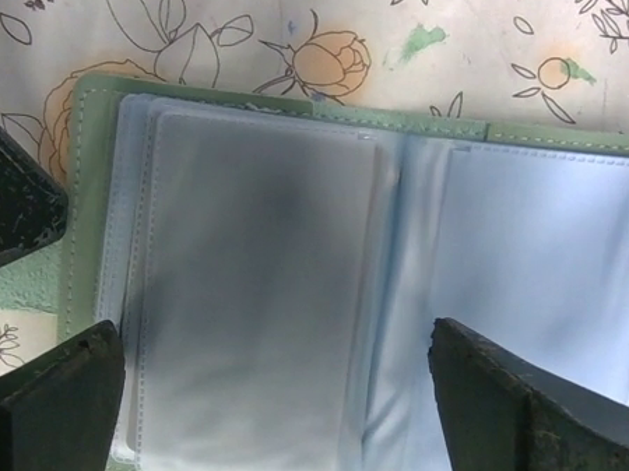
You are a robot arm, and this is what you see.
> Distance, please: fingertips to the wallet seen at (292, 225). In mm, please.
Around 27 mm.
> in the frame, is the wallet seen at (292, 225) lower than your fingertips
No.
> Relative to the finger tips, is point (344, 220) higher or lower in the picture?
Higher.
